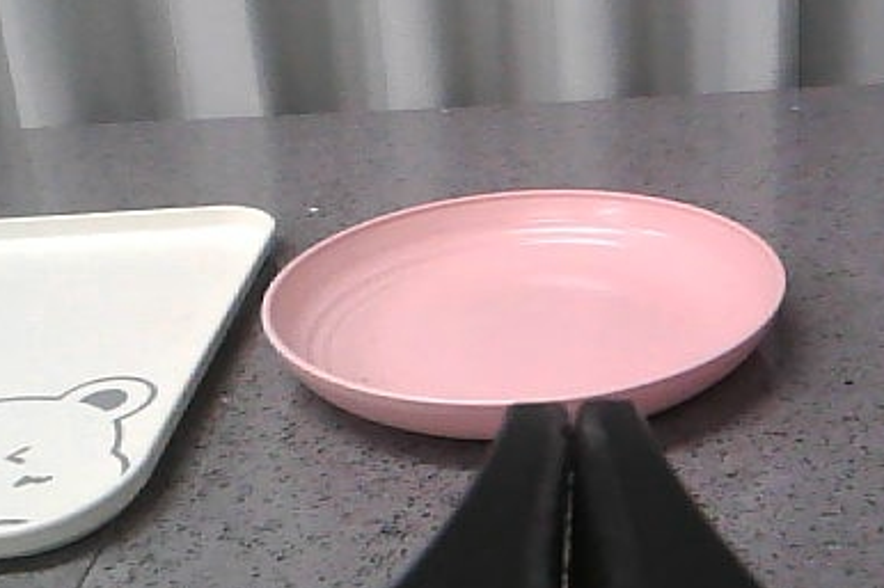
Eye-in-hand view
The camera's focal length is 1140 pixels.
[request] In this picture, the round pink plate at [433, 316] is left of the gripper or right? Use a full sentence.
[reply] The side of the gripper that the round pink plate at [433, 316] is on is the left.
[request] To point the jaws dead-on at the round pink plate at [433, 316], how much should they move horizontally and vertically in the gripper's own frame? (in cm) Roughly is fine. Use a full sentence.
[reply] Move the gripper 5 cm to the left and 13 cm down.
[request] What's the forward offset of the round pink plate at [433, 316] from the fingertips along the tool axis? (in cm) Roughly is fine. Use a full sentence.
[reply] The round pink plate at [433, 316] lies ahead of the gripper tips, along the gripper axis, by 30 cm.
